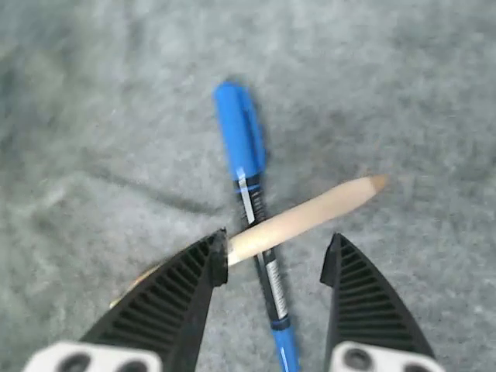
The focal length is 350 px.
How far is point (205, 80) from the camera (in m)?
0.154
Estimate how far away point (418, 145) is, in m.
0.151
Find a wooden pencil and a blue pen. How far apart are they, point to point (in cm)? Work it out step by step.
Wooden pencil: pixel (310, 211), depth ≈ 14.1 cm
Blue pen: pixel (241, 143), depth ≈ 14.8 cm
Offset across the image ≈ 4.0 cm
Depth offset = 14.8 - 14.1 = 0.7 cm
Straight-line distance = √(offset across the image² + depth offset²) = √(4.0² + 0.7²) = 4.1 cm
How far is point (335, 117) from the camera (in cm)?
15.2
